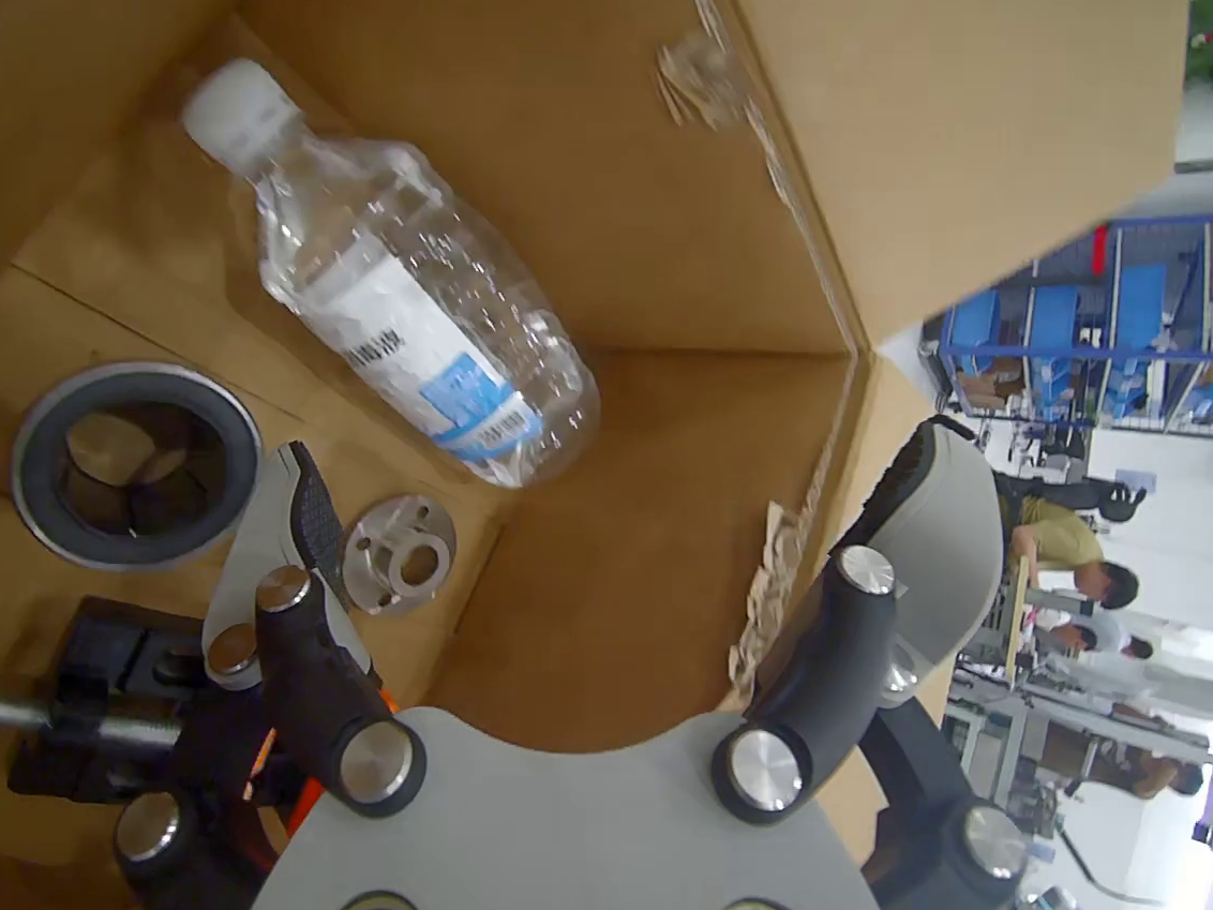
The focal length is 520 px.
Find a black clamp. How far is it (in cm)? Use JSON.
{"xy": [100, 687], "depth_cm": 16.3}
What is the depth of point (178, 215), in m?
0.181
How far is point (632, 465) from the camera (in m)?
0.241
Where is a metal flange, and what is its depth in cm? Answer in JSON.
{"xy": [399, 555], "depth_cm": 23.7}
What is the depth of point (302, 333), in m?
0.215
